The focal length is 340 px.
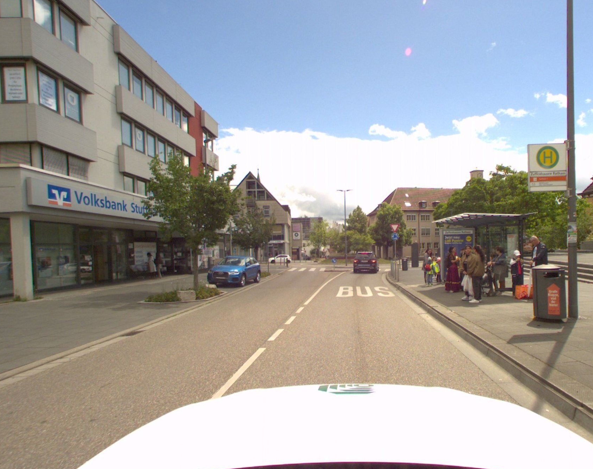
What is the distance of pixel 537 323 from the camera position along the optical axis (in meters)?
5.69

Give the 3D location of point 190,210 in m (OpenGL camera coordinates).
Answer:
(-4.43, 0.99, -15.57)

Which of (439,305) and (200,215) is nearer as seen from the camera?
(439,305)

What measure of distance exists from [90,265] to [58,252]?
212 inches

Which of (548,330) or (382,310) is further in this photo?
(382,310)

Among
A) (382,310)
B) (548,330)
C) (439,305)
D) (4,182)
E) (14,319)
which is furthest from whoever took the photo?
(4,182)

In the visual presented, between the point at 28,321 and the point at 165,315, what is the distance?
121 inches

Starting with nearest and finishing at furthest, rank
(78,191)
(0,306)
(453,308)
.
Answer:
1. (453,308)
2. (0,306)
3. (78,191)

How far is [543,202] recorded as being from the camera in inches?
861

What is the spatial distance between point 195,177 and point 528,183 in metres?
11.2

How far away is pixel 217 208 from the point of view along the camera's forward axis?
1325 centimetres

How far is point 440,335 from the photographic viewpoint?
5.94m

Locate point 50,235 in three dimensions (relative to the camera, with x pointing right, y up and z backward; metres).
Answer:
(-10.65, -0.08, -16.77)

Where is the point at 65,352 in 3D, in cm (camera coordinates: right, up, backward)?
(-401, -207, -655)

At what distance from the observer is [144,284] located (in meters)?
18.5

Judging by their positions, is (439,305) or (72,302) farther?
(72,302)

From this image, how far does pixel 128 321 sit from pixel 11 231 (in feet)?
29.8

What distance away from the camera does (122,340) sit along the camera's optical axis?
716 centimetres

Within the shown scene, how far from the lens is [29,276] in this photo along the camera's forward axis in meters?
12.9

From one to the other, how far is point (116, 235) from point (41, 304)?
11.1m

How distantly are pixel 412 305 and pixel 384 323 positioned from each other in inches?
114

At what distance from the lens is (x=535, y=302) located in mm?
5955

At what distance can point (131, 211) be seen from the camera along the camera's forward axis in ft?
59.5
